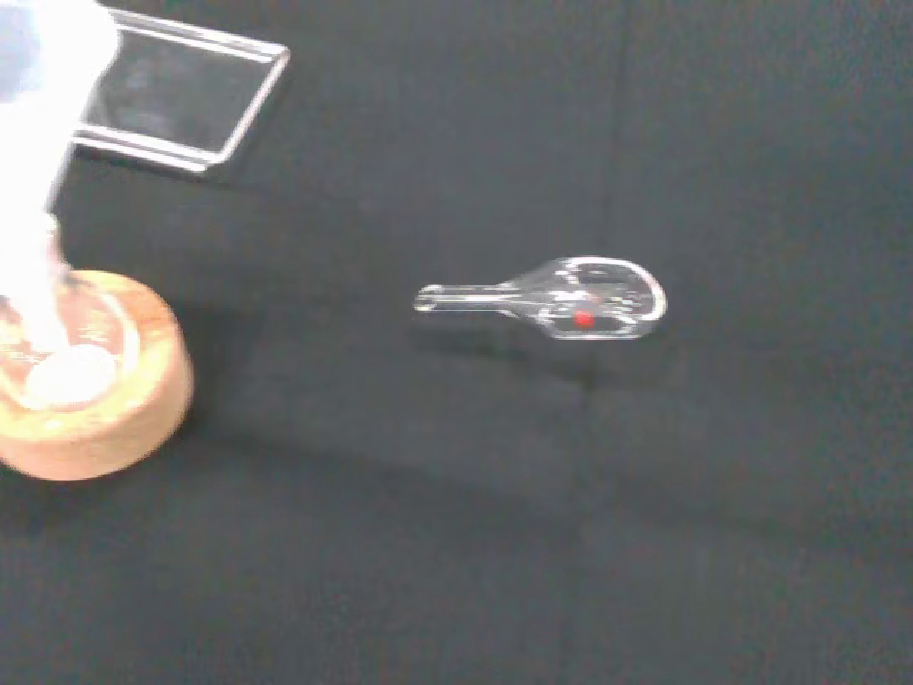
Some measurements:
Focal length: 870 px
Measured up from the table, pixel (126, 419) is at 3 centimeters.
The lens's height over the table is 30 centimeters.
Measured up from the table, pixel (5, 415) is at 3 centimeters.
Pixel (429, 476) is 0 centimeters above the table.
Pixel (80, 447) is 2 centimeters above the table.
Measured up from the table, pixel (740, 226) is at 0 centimeters.
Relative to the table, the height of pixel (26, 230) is 10 centimeters.
